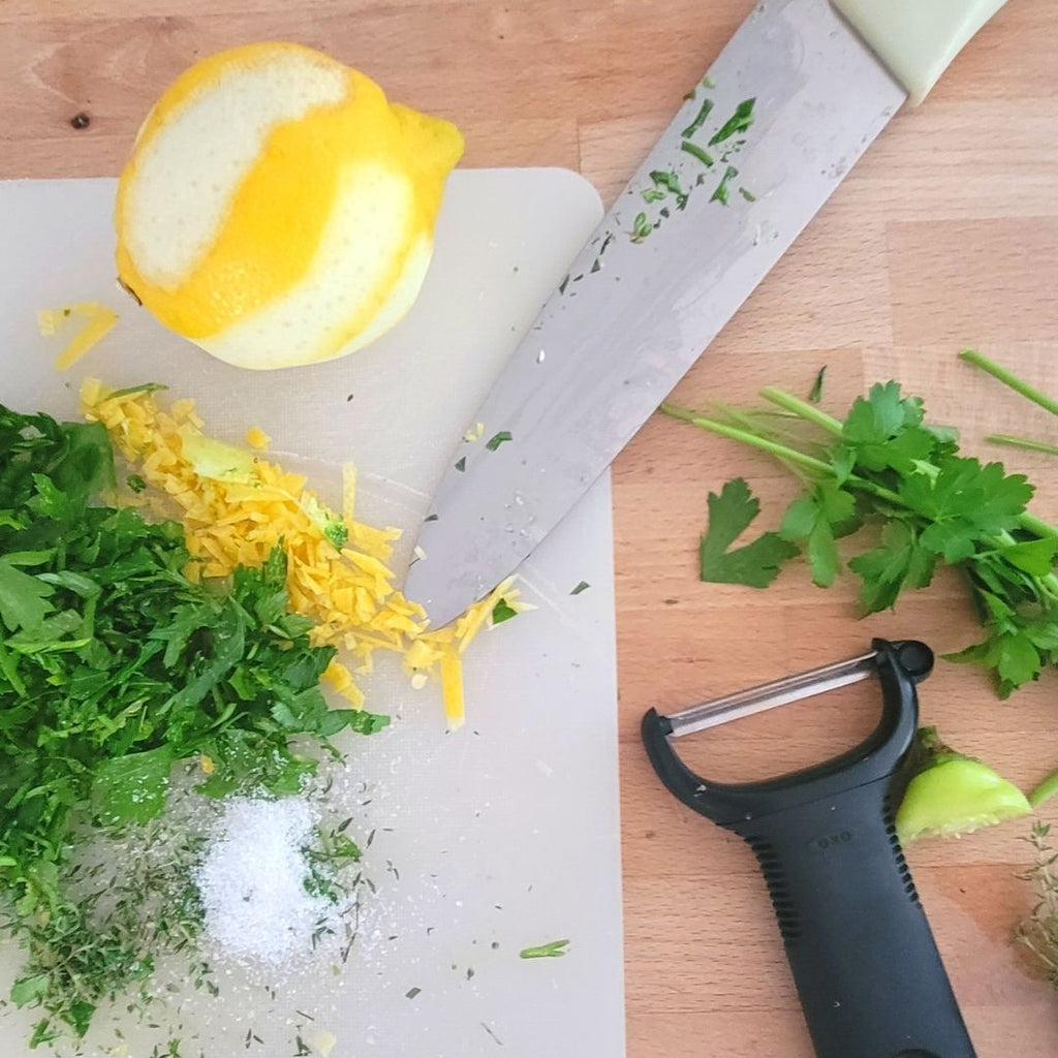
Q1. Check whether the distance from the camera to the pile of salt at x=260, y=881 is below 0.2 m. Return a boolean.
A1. False

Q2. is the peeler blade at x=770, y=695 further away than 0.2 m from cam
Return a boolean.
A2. True

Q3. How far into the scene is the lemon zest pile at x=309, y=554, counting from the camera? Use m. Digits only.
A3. 0.394

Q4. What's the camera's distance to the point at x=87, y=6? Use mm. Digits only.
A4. 407

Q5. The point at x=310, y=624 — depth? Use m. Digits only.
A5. 0.386

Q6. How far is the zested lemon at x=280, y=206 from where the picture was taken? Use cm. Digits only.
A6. 34.8

